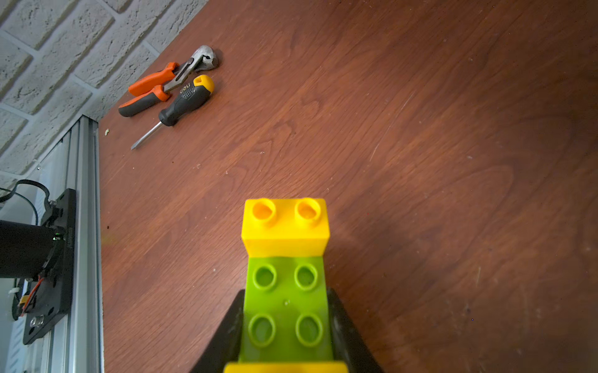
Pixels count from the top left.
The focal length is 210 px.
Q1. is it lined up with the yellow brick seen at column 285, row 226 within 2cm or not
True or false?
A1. False.

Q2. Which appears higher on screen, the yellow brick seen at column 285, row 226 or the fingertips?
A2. The yellow brick seen at column 285, row 226.

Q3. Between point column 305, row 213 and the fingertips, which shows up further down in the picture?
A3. The fingertips.

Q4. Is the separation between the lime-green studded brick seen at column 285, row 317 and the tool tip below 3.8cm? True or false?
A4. True.

